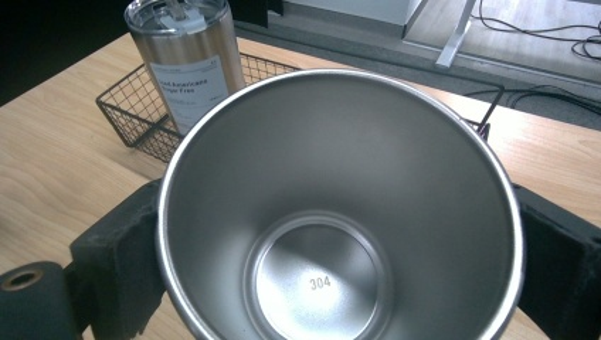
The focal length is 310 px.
Q: What's the range from the camera to the point at (x=591, y=210)?
A: about 1.0 ft
Q: Is the point at (x=571, y=60) in excess of 2.6 ft from the lens? (Y/N)
A: Y
Q: How far is the point at (x=454, y=60) from where the picture was taken?
A: about 5.1 ft
Q: Give me the range from the camera to the point at (x=485, y=13).
A: about 6.0 ft
Q: Is the point at (x=218, y=286) in excess of 0.4 ft from the lens? (Y/N)
A: N
Q: Compare the point at (x=152, y=27) with the point at (x=577, y=48): which one is closer to the camera?
A: the point at (x=152, y=27)
Q: From the point at (x=571, y=60), how far is the point at (x=485, y=13)?
A: about 1.8 ft
